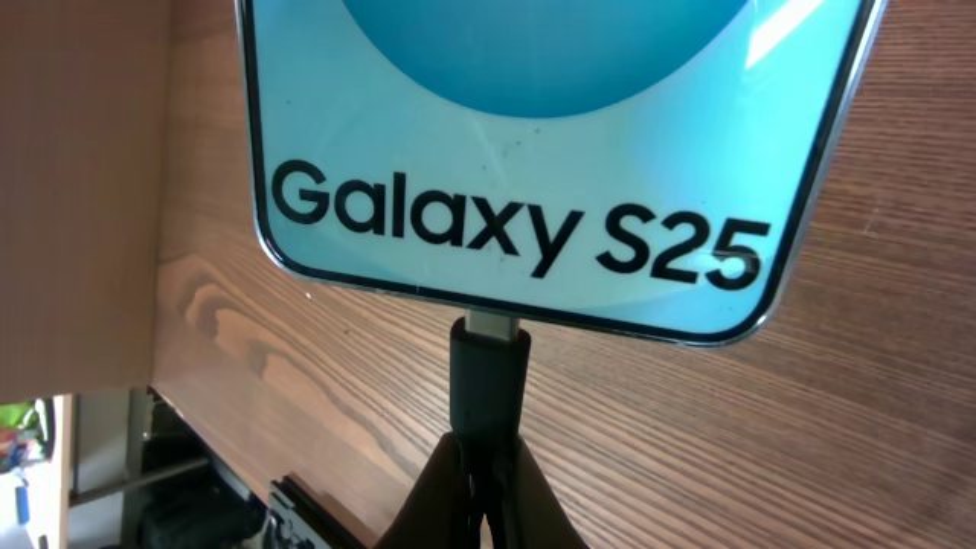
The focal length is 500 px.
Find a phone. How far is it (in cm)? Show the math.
Pixel: (565, 139)
Opposite edges: (253, 173), (824, 173)
Size in pixels = 824 - 253 = 571 px
Actual size ~ 6.9 cm
Depth = focal length * actual size / size in pixels = 500 * 6.9 / 571 = 6.0 cm
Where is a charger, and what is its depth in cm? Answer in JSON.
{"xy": [488, 366], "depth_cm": 7.8}
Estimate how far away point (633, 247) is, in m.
0.060
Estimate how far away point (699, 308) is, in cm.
6.1
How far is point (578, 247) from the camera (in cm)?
6.2
